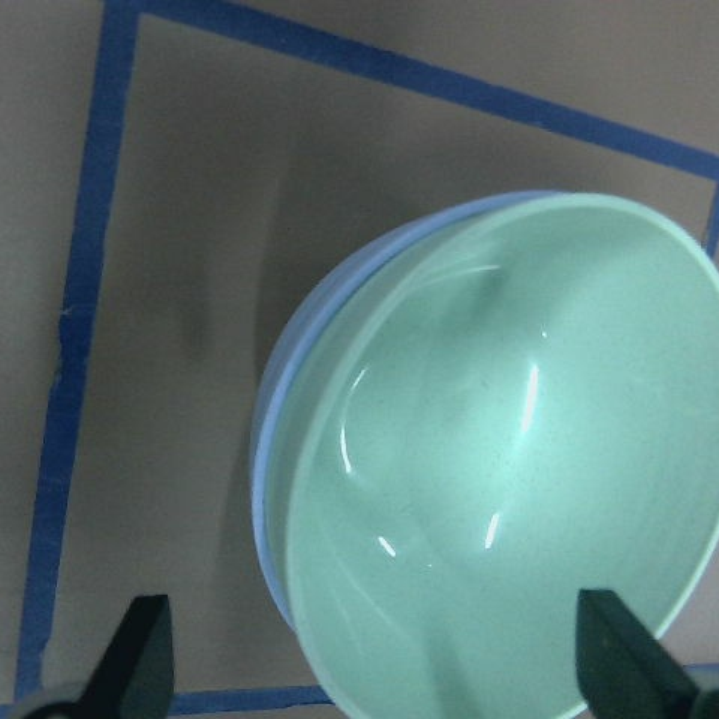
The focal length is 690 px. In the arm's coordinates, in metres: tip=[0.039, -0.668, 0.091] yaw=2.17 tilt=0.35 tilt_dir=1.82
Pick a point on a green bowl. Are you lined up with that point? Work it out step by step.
Green bowl: pixel (513, 426)
Going straight down, the gripper lands at: (264, 467)
Offset right in the image ≈ 0.091 m
Offset up in the image ≈ 0.009 m
Image right, in the arm's axes = (cos(yaw), sin(yaw)) = (cos(2.17), sin(2.17)) = (-0.564, 0.826)
Image up, in the arm's axes = (-sin(yaw), cos(yaw)) = (-0.826, -0.564)
Move = offset right × image right + offset up × image up = 0.091 × (-0.564, 0.826) + 0.009 × (-0.826, -0.564) = (-0.059, 0.070) m
Goal = tip + move = (0.039, -0.668) + (-0.059, 0.070) = (-0.020, -0.598) m
Distance to move = √((-0.059)² + 0.070²) = 0.092 m
Lined up (within 0.02 m)? 0.092 ≥ 0.02, so no
